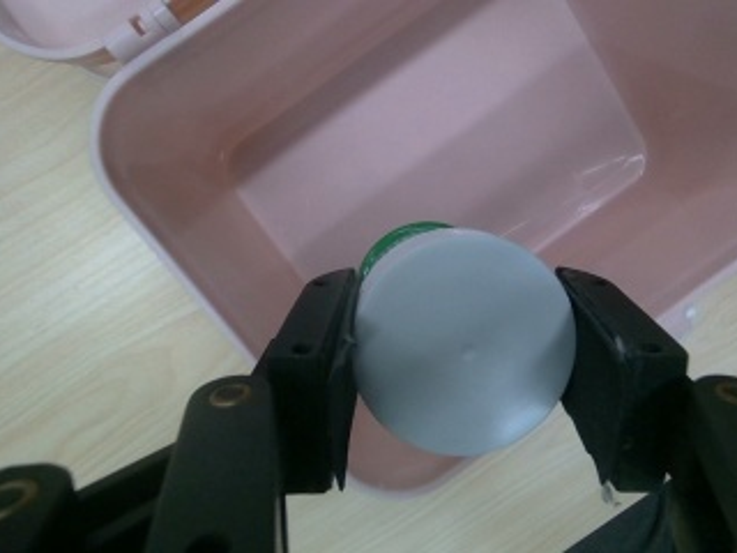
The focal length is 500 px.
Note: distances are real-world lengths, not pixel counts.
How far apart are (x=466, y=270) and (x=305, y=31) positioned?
17.2 cm

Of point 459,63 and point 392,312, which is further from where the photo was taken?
point 459,63

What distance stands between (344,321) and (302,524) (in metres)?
0.261

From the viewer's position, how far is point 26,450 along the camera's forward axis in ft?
0.947

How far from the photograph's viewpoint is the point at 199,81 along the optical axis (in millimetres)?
175

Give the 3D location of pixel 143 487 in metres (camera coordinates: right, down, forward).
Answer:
(-0.029, 0.028, 0.068)

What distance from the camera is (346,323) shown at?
0.089 meters

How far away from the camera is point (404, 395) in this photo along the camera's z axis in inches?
3.43

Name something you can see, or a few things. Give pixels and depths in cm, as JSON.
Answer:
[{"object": "small bottle", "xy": [457, 339], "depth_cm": 8.6}]

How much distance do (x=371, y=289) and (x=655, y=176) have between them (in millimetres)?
248

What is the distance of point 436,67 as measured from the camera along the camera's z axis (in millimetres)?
263

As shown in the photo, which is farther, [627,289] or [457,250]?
[627,289]

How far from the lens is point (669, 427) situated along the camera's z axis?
0.072 m

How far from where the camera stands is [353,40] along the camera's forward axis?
25.7cm

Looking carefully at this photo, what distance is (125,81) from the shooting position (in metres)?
0.141

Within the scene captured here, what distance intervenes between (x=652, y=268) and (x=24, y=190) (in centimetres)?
30.1

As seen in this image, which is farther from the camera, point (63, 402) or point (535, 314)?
point (63, 402)

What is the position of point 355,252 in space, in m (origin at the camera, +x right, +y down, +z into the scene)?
(-0.006, -0.013, 0.278)
